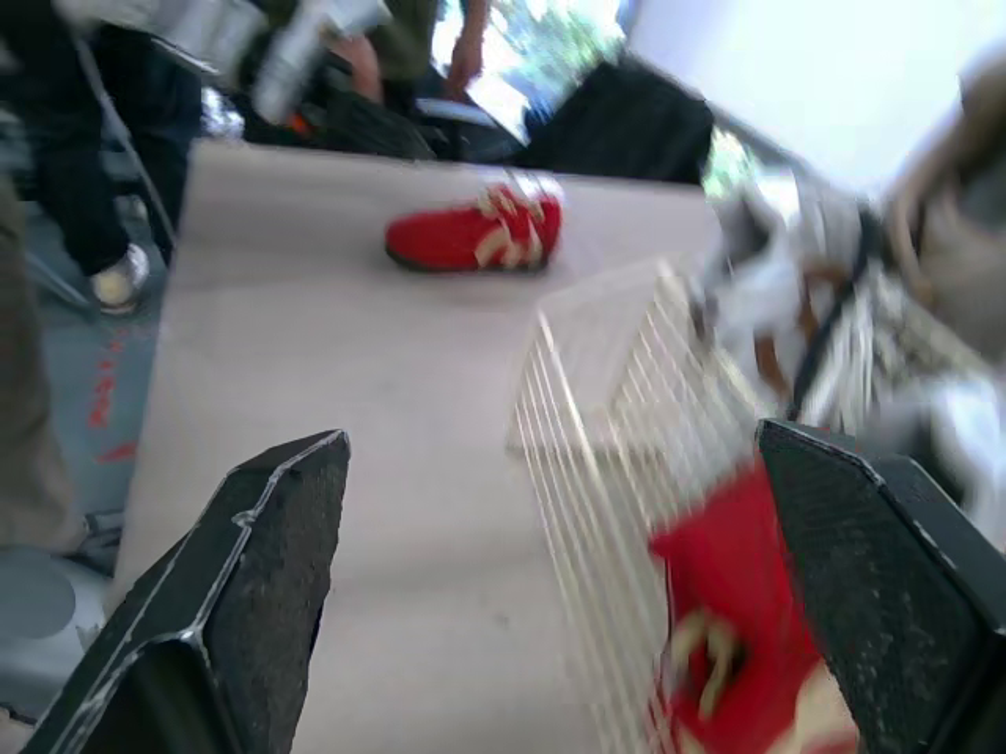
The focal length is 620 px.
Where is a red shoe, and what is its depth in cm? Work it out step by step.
Pixel: (508, 231)
Opposite edges: (389, 228), (558, 228)
Apparent size = 558 − 389 = 169 px
Actual size ≈ 14.4 cm
Depth = focal length × actual size / apparent size = 620 × 14.4 / 169 = 52.8 cm
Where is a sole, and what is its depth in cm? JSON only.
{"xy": [403, 263], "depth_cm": 52.0}
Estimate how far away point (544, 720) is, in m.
0.27
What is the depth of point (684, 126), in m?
0.88
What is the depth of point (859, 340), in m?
0.26
